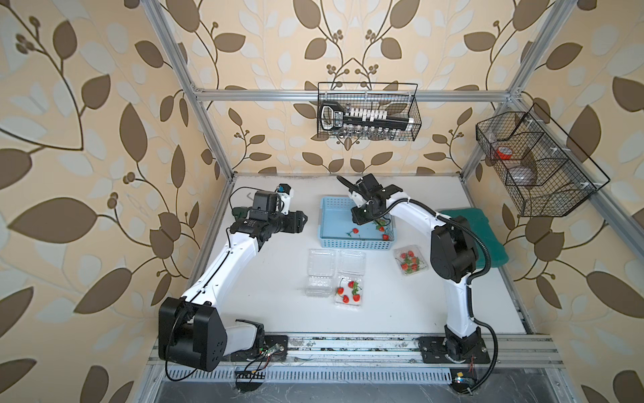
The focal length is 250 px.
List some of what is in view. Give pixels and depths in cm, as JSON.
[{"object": "packed red strawberries cluster", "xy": [411, 264], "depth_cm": 92.5}, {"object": "red tape roll", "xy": [505, 157], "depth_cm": 84.2}, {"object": "black socket set holder", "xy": [355, 123], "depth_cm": 86.7}, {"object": "clear lidded jar in basket", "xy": [515, 174], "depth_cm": 73.5}]
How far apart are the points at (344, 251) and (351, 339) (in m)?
0.30
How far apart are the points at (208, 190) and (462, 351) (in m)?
1.08
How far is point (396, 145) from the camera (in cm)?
114.7
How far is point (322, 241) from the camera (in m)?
0.94
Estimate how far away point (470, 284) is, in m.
0.58
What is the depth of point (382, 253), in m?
0.95
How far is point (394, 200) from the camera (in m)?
0.67
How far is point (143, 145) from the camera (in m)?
0.73
